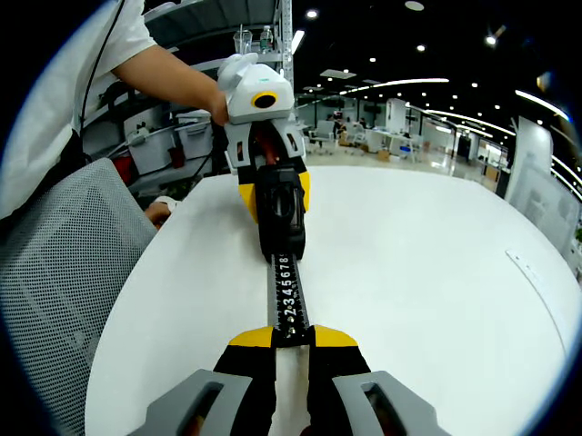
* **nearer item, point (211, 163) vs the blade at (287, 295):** the blade at (287, 295)
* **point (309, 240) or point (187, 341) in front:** point (187, 341)
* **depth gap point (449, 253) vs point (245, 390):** 14.9 cm
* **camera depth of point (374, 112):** 490.1 cm
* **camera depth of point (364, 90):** 461.4 cm
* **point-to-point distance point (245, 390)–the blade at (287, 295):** 9.4 cm
